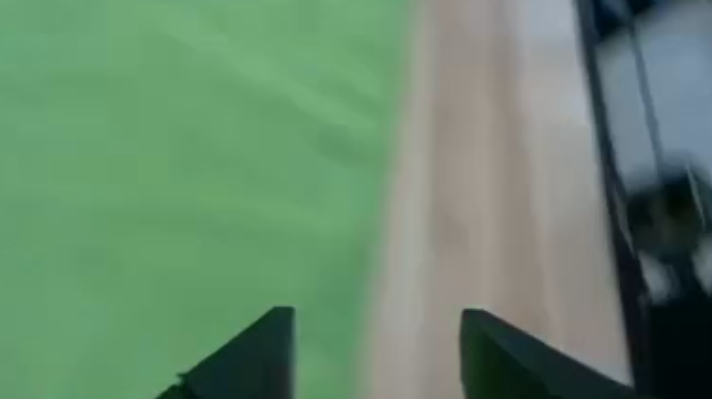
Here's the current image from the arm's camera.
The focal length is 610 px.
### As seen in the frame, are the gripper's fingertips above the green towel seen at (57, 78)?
No.

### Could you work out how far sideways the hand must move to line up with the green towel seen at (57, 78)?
Left 10.3 cm.

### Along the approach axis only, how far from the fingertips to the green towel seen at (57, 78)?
11.8 cm.

